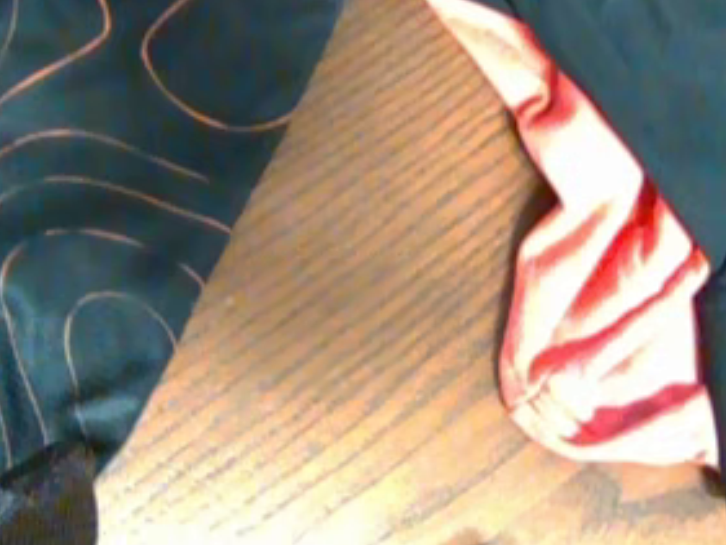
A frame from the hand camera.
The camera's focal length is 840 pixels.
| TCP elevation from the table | 0.136 m. |
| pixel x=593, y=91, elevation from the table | 0.024 m. |
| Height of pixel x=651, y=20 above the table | 0.031 m. |
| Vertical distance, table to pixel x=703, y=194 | 0.024 m. |
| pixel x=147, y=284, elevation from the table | 0.000 m. |
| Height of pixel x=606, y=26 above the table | 0.028 m. |
